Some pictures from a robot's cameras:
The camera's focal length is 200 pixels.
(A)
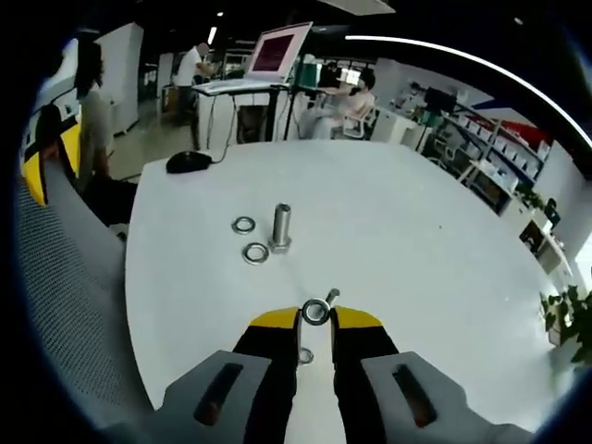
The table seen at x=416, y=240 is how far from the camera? 13.2 inches
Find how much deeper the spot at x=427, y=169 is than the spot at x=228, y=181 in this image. 14.5 inches
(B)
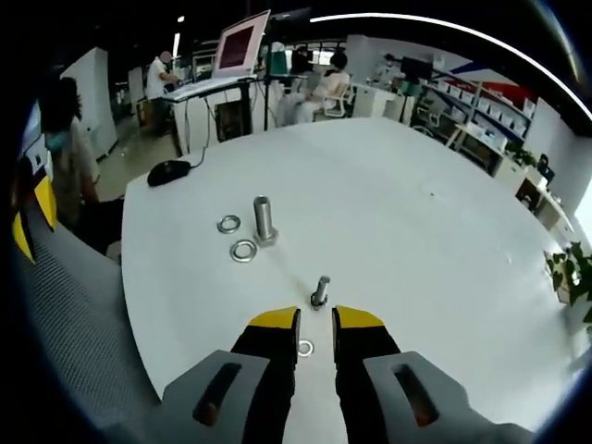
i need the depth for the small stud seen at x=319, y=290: 6.8 inches
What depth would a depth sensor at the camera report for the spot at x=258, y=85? 60.7 inches
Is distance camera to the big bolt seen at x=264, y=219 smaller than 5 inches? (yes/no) no
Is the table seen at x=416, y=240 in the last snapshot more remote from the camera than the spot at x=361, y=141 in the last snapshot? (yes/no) no
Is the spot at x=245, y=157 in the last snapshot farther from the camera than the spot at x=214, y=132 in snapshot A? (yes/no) no
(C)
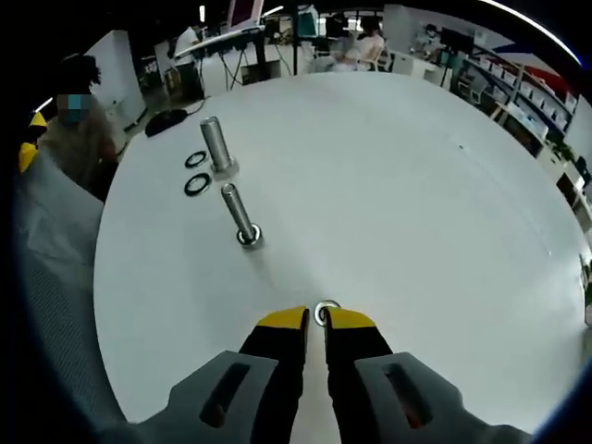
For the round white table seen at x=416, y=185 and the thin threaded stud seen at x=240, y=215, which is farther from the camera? the round white table
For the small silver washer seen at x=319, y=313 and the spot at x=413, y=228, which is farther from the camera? the spot at x=413, y=228
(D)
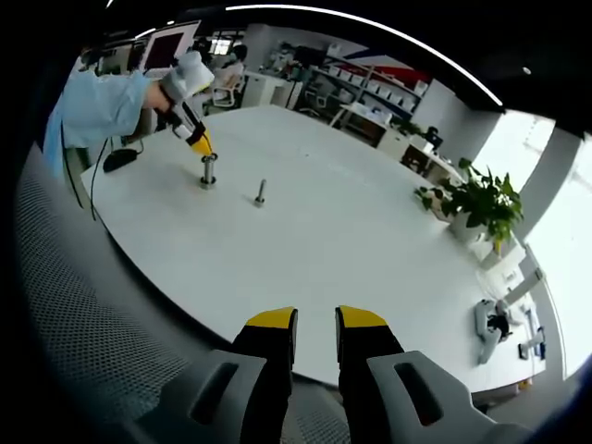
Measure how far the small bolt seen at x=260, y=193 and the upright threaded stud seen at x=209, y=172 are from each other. 4.7 inches
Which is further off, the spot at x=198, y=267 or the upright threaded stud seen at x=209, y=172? the upright threaded stud seen at x=209, y=172
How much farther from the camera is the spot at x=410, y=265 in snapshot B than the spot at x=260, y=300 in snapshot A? 1.8 inches
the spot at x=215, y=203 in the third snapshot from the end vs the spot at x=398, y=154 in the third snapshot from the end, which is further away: the spot at x=398, y=154 in the third snapshot from the end
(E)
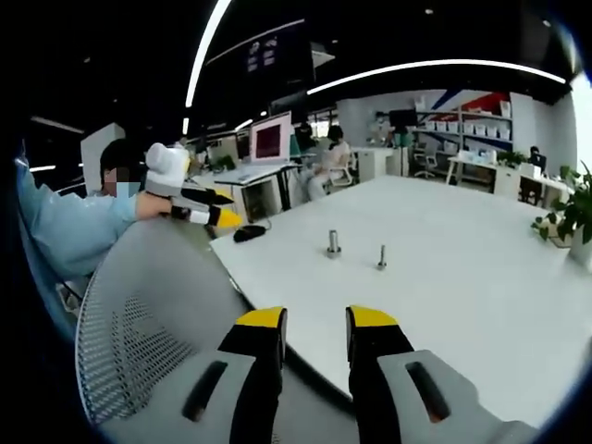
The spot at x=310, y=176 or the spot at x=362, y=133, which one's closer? the spot at x=310, y=176
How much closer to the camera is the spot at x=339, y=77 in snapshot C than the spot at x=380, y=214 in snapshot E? 8.2 inches
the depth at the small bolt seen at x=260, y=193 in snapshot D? 14.7 inches
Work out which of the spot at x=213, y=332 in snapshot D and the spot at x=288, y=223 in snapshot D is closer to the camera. the spot at x=213, y=332 in snapshot D
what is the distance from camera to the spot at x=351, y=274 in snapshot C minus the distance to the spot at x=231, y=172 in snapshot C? -2.4 inches
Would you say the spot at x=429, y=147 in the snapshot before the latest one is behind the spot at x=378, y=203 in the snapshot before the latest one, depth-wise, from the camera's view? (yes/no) yes
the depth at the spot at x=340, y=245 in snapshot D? 15.2 inches
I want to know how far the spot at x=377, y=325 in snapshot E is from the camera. 3.2 inches
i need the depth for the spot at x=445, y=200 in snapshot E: 29.1 inches
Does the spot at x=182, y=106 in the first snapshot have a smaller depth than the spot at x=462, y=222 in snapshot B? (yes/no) no
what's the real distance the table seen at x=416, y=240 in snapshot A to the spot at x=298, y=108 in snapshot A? 76.1 inches
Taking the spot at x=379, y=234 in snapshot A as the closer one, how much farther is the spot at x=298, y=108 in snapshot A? 58.3 inches
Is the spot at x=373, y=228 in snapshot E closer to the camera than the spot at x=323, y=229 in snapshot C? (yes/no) no
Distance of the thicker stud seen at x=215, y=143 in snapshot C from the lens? 6.5 inches
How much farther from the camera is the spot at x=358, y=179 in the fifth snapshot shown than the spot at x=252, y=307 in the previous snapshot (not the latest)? 139.6 inches
